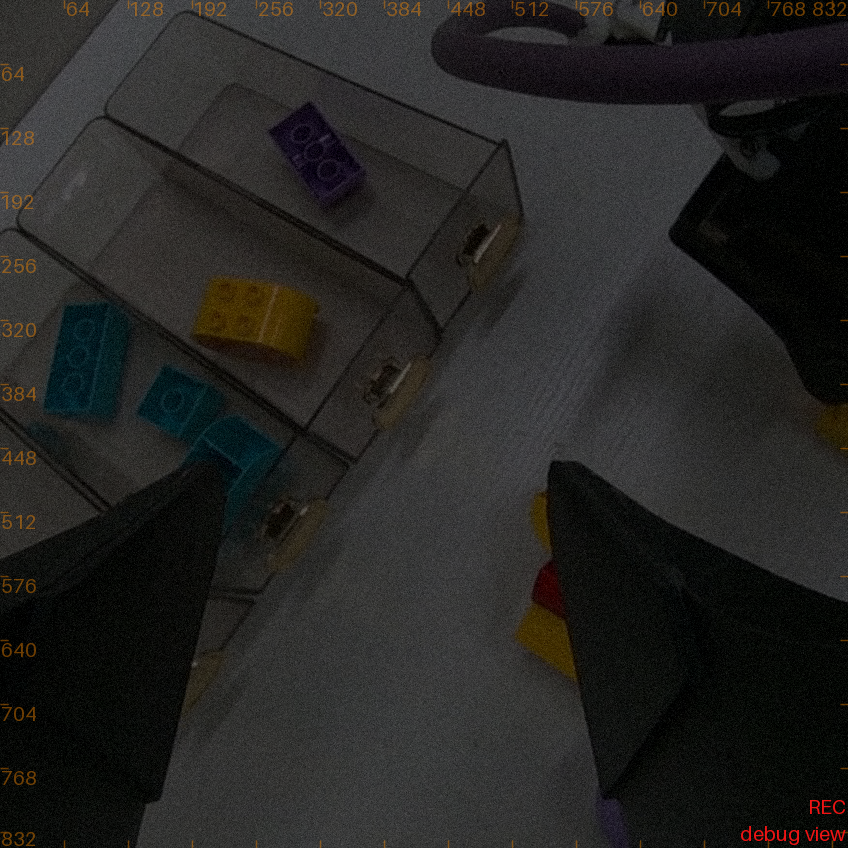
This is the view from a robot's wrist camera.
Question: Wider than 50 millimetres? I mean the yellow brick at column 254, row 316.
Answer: No.

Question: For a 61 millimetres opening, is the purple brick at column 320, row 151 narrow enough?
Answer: Yes.

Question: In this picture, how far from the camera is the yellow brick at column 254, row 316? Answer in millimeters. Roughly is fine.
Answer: Its depth is about 372 millimetres.

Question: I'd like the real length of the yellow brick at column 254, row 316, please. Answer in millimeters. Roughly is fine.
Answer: Looks like 57 millimetres.

